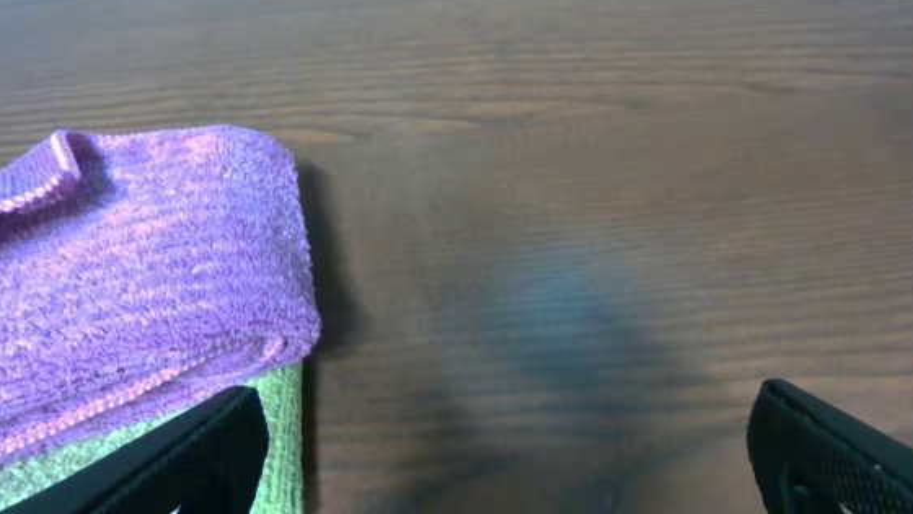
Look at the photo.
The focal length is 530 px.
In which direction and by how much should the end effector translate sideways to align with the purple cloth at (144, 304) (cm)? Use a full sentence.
Lining my fingers up with the purple cloth at (144, 304) takes a sideways move of 11.0 centimeters to the left.
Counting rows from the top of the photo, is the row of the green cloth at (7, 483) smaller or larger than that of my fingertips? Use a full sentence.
The row number is larger for the green cloth at (7, 483).
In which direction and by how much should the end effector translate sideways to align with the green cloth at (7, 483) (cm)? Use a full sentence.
Lining my fingers up with the green cloth at (7, 483) takes a sideways move of 14.9 centimeters to the left.
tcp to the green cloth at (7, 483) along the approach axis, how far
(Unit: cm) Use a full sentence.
The gripper's remaining advance to be level with the green cloth at (7, 483) is 3.8 centimeters.
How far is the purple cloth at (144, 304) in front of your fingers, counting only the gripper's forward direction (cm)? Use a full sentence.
The purple cloth at (144, 304) lies ahead of the gripper tips, along the gripper axis, by 6.4 centimeters.
